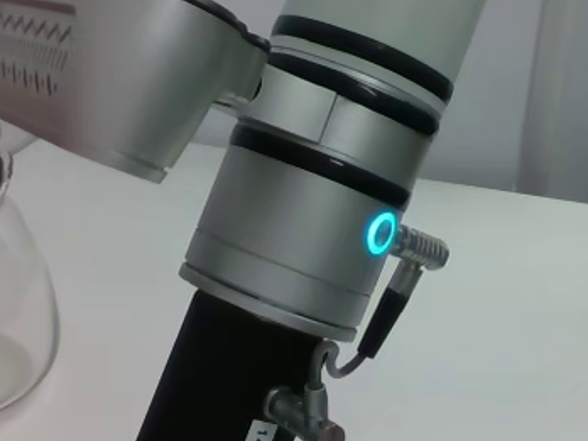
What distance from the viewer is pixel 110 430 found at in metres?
0.49

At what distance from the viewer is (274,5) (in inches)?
32.44

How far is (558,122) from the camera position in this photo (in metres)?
0.85

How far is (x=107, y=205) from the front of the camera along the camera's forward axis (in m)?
0.74

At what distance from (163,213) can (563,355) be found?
0.30 metres

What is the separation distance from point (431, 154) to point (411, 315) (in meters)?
0.26

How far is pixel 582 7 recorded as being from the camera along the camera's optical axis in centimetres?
81.7

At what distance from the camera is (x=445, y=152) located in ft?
2.79

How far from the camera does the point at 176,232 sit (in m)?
0.71

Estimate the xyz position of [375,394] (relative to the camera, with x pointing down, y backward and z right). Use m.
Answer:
(0.091, -0.534, 0.043)

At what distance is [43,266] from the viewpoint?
1.755 ft

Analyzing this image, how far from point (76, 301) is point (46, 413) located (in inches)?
4.48

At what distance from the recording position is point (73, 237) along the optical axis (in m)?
0.69

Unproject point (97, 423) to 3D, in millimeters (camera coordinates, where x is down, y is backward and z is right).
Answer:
(97, -498, -93)

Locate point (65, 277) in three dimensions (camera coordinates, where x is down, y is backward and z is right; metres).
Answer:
(0.035, -0.633, -0.138)

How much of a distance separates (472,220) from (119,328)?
297 millimetres
